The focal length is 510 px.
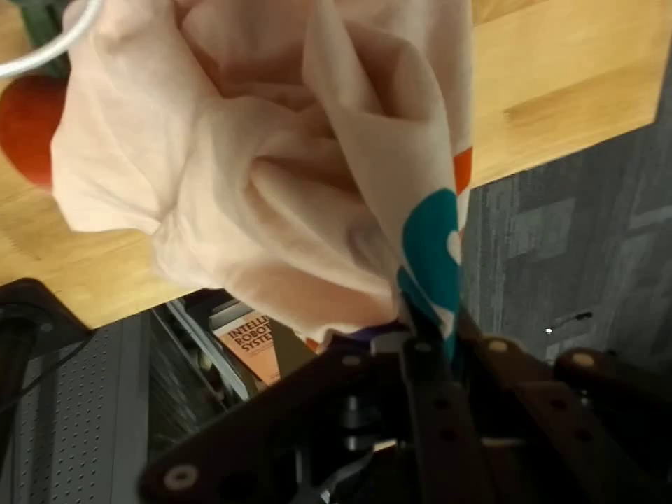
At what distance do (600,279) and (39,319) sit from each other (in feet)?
7.279

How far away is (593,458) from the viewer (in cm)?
8.2

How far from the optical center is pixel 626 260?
6.986 ft

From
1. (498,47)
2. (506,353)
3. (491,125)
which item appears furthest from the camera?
(491,125)

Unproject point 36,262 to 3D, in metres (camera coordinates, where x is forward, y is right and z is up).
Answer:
(0.415, -0.242, -0.009)

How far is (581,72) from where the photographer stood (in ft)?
1.374

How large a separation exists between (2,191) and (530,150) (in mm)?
425

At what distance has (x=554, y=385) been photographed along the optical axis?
103 mm

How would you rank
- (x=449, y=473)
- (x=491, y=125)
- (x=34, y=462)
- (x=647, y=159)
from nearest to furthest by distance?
(x=449, y=473), (x=491, y=125), (x=34, y=462), (x=647, y=159)

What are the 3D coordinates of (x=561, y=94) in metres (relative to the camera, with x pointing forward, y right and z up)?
(0.428, 0.187, 0.131)

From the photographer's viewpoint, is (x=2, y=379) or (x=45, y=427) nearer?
(x=2, y=379)

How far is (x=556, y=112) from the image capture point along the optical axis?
17.21 inches

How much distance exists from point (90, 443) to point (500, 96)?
1085 millimetres

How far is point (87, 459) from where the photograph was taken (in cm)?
106.8

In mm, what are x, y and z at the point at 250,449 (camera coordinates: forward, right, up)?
(91, -15, -35)

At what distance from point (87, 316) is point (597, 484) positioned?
18.40 inches

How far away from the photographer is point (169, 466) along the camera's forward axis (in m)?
0.087

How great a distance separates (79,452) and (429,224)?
46.51 inches

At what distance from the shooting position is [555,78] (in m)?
0.416

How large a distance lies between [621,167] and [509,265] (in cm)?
50.9

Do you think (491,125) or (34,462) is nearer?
(491,125)

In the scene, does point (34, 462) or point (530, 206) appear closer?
point (34, 462)

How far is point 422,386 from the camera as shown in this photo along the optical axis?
10.3 cm
